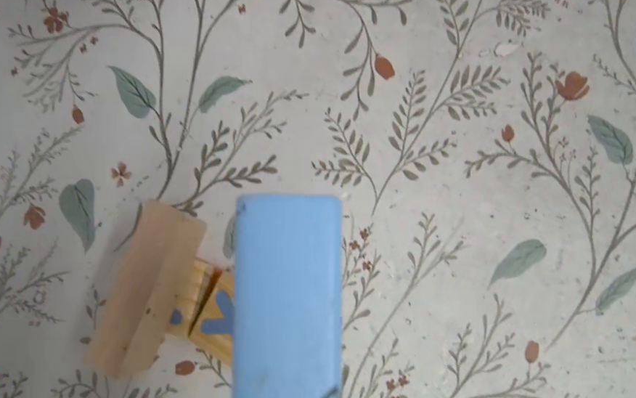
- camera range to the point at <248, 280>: 7.1 centimetres.
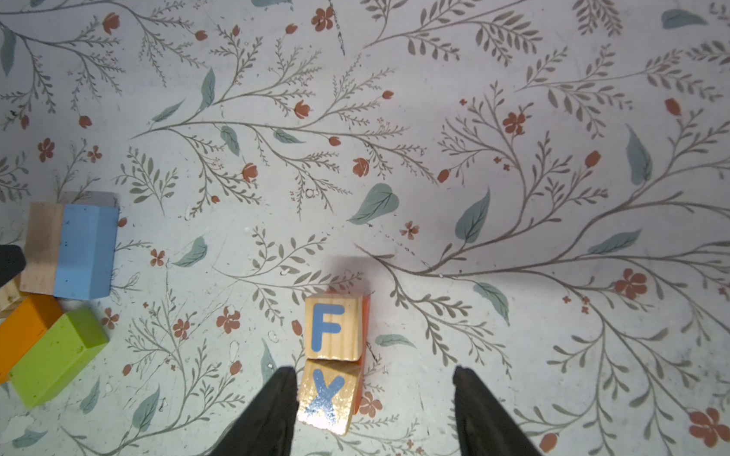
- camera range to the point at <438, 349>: 17.4 centimetres.
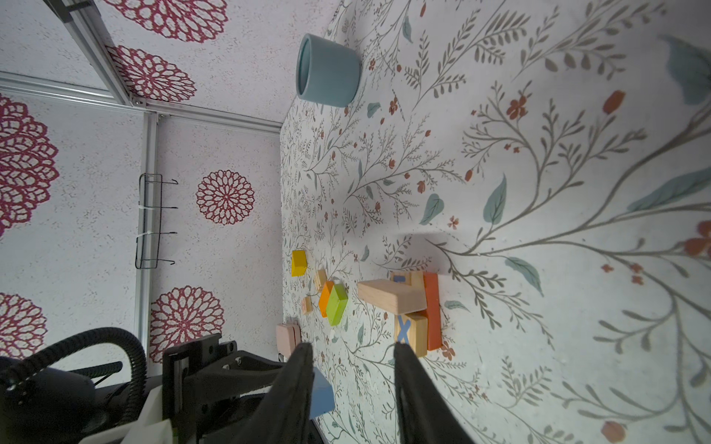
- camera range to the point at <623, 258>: 11.9 centimetres.
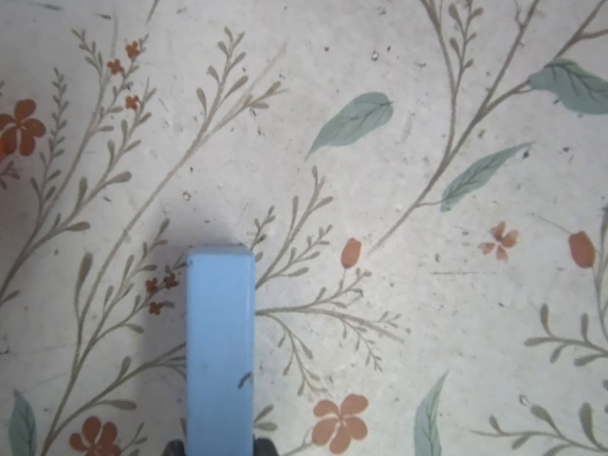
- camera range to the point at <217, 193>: 10.3 centimetres.
